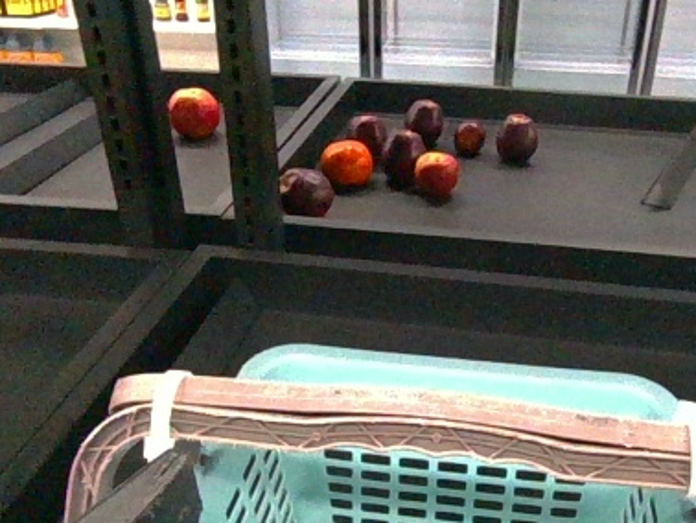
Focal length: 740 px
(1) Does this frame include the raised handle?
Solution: Yes.
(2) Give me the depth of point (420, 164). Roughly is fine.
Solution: About 48 in.
